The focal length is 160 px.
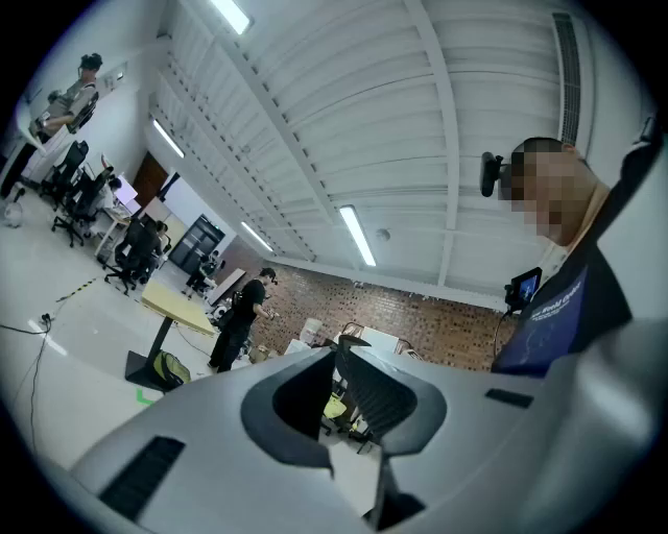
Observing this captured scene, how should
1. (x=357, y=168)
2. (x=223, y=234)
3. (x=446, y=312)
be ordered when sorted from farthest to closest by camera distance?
(x=223, y=234)
(x=446, y=312)
(x=357, y=168)

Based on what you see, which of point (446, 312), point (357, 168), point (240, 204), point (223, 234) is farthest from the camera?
point (223, 234)

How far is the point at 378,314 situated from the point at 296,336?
5.944ft

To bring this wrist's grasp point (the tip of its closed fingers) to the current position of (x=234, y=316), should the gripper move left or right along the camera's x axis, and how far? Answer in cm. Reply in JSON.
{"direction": "left", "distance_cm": 137.2}

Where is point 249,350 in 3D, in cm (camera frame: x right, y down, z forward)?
(-175.8, 168.9, 275.4)

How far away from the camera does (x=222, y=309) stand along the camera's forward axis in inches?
157.95

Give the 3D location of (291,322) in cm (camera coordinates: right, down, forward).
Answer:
(-105.2, 128.7, 350.7)

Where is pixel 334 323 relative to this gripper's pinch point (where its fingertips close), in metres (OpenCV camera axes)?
(-0.053, 1.072, 2.955)

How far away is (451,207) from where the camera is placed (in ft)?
4.923

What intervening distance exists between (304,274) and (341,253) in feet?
4.142

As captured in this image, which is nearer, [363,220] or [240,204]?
[363,220]

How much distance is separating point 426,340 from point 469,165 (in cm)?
244.5

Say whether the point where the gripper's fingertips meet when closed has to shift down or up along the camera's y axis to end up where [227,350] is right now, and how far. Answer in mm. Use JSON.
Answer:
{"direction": "down", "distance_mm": 1046}

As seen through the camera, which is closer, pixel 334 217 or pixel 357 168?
pixel 357 168

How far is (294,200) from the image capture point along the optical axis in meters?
2.848

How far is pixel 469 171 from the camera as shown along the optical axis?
3.919 feet

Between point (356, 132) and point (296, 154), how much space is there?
2.713 ft

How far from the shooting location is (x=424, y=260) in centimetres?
261.3

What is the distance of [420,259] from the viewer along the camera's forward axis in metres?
2.642

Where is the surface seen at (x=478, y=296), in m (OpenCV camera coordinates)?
(2.445, 0.498, 2.164)

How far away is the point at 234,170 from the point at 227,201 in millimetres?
1695

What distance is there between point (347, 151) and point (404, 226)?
133.0 cm

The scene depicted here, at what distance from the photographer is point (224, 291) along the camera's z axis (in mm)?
5130

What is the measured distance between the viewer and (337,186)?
7.104 feet

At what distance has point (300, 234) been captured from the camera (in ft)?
12.762

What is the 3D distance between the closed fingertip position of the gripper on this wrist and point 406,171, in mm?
2013

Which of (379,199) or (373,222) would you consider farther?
(373,222)
